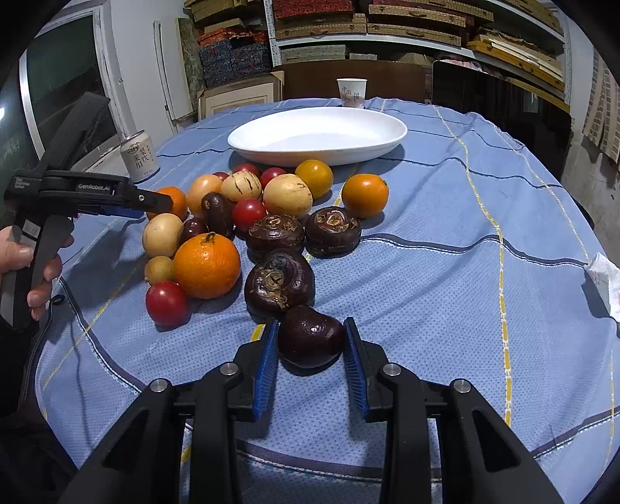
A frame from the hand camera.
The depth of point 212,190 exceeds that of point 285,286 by 6.5 cm.
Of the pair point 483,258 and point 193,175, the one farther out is point 193,175.
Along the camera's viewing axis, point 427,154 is 28.9 cm out.
